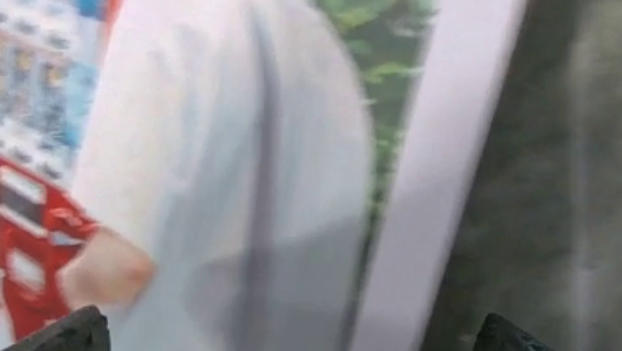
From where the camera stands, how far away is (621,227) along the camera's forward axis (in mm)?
131

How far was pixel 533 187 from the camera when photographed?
0.453 ft

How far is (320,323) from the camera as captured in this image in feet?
0.48

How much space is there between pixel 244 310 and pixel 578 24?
0.09 m

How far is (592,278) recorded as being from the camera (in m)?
0.14

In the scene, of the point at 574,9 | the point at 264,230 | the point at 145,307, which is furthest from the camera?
the point at 145,307

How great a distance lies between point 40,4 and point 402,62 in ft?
0.32

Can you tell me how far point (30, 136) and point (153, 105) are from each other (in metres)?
0.05

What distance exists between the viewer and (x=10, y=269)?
206 mm

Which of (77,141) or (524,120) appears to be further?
(77,141)

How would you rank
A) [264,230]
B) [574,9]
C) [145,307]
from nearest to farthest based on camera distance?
[574,9], [264,230], [145,307]

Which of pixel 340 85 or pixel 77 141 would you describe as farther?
pixel 77 141

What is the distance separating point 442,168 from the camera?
12.4 cm

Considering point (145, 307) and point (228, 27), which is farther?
point (145, 307)

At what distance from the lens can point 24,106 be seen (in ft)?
0.61

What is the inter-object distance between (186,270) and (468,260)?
2.53 inches

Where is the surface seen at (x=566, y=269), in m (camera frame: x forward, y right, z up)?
(0.137, 0.050, -0.018)

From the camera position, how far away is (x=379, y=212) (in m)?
0.13

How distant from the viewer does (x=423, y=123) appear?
0.409 feet

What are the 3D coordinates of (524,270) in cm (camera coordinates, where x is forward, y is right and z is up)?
(14.2, 4.3, -1.9)

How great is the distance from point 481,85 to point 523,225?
1.44 inches

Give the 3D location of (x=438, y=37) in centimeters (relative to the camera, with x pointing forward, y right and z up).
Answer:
(12.0, 2.1, 2.3)

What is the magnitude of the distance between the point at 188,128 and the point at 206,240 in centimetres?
2.5
